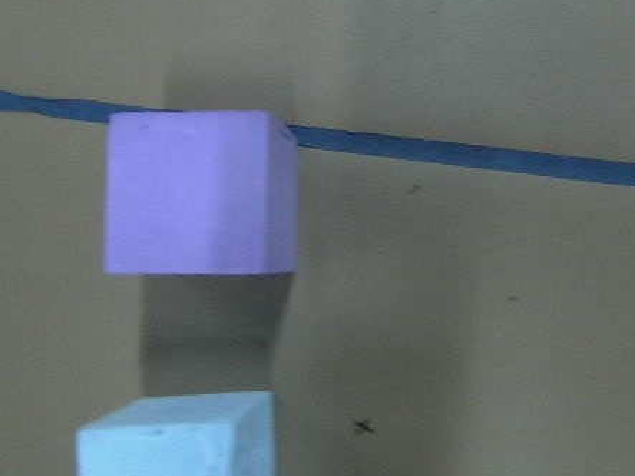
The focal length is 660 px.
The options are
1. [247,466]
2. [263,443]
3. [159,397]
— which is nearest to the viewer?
[247,466]

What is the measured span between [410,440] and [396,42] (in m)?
0.177

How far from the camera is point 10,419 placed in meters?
0.317

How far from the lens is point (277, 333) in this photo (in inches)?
11.79

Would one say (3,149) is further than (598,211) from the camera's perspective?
Yes

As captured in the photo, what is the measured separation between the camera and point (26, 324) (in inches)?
12.47

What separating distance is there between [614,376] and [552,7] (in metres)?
0.163

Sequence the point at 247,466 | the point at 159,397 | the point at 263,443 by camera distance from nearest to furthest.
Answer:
the point at 247,466 → the point at 263,443 → the point at 159,397

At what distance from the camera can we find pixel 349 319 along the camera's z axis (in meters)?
0.295

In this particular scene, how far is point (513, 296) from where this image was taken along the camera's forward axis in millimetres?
284

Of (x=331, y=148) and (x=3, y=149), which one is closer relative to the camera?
(x=331, y=148)

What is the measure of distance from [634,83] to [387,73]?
10.8cm

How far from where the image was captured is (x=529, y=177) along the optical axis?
0.933 feet

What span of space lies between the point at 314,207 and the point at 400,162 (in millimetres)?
43

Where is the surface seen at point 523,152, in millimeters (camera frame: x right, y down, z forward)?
(91, -38, 285)

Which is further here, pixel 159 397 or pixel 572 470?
pixel 159 397

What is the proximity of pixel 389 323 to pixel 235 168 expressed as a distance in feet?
0.330

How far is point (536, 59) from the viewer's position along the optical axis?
28.5 centimetres

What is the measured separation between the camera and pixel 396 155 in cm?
29.3

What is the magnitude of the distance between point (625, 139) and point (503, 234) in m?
0.067

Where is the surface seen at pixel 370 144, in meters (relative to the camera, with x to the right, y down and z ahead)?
(0.024, -0.042, 0.295)

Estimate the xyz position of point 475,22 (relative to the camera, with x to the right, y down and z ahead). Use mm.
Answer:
(71, -97, 289)

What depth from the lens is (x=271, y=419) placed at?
0.970 feet
